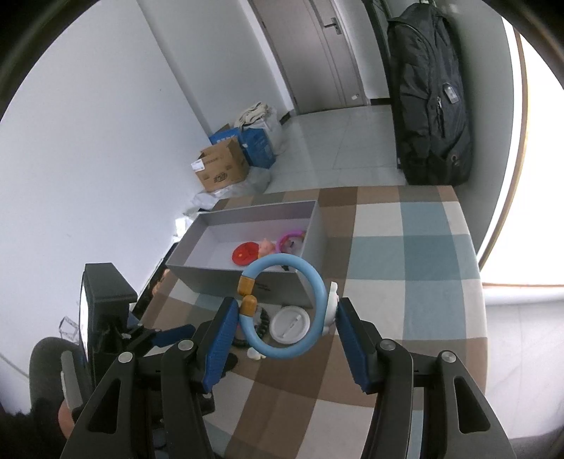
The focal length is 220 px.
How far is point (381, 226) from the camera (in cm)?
25.5
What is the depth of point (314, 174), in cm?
122.2
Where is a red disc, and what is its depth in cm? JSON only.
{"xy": [245, 254], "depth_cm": 29.5}
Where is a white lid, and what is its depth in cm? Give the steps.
Location: (290, 324)
Endpoints: (275, 340), (305, 310)
Span in pixels = √((305 − 275)² + (340 − 310)²) = 42 px
Actual span ≈ 4.2 cm
Depth = focal length × actual span ÷ span in pixels = 220 × 4.2 ÷ 42 = 22.0 cm
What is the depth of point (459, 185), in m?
0.421
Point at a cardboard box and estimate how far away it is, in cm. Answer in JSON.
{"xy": [222, 165], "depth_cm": 109.5}
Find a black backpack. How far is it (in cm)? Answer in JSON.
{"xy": [427, 91], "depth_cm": 25.4}
